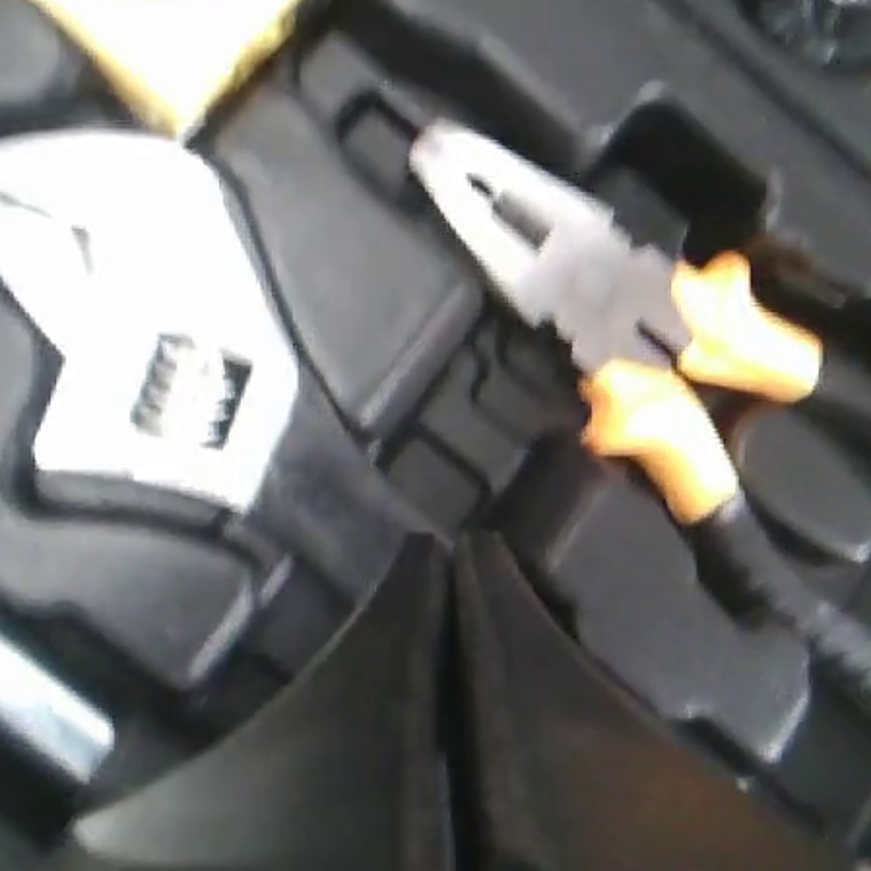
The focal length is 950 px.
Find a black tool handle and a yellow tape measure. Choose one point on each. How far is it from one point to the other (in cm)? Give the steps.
Black tool handle: at (866, 668), depth ≈ 18.2 cm
Yellow tape measure: at (177, 18), depth ≈ 14.9 cm
Difference across the image ≈ 16.5 cm
Depth difference = 18.2 - 14.9 = 3.3 cm
Straight-line distance = √(difference across the image² + depth difference²) = √(16.5² + 3.3²) = 16.8 cm
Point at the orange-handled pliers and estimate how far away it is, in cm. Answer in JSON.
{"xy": [650, 322], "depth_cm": 17.9}
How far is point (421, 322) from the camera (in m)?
0.163
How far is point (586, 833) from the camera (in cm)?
5.7
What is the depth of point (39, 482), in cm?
14.8
